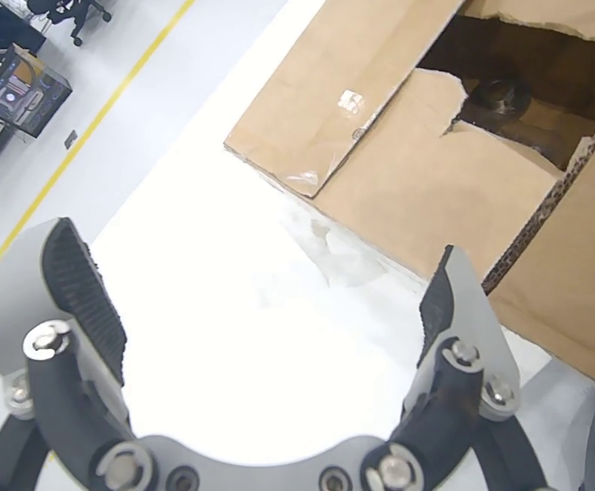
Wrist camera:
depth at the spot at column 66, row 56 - 106 in.
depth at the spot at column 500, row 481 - 3 in.
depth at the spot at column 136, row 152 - 69 in.
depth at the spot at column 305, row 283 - 17 in.
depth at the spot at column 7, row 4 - 116 in.
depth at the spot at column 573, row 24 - 8 in.
